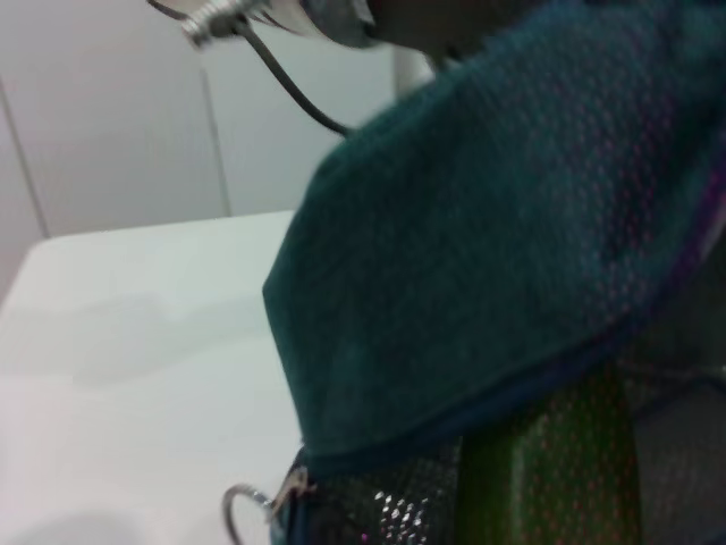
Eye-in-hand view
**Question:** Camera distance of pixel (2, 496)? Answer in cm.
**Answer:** 39.1 cm.

